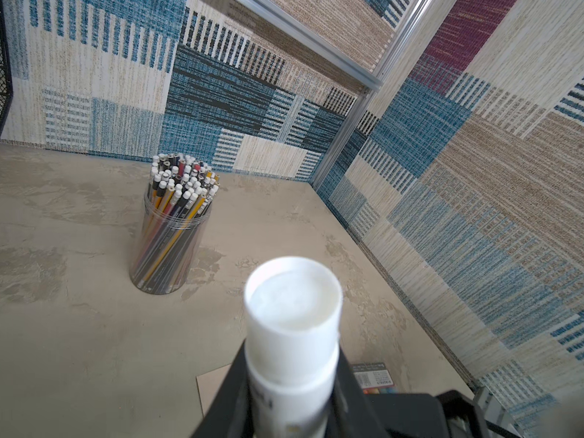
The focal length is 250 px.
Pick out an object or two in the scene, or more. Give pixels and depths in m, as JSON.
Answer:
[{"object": "white cylindrical plastic glue stick", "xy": [292, 322], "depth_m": 0.053}]

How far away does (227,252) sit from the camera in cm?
49.5

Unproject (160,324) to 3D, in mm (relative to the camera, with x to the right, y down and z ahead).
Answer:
(-182, 136, 344)

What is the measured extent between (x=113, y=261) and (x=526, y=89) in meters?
0.845

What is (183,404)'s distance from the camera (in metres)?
0.297

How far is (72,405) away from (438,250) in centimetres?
74.1

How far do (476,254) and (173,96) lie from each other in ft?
2.575

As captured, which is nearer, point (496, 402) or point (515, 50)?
point (515, 50)

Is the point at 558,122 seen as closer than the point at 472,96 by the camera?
Yes

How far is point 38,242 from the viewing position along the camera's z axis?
13.40 inches

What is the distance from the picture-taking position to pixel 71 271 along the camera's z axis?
1.101 feet

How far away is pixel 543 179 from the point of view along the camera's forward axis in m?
0.503

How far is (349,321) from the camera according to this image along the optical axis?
52.4 centimetres

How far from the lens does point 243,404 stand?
73 millimetres

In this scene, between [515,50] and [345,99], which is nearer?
[515,50]

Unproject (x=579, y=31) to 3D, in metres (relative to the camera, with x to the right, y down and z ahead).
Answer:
(0.547, -0.331, 0.459)

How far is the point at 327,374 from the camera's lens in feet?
0.208

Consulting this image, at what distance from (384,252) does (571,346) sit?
404mm
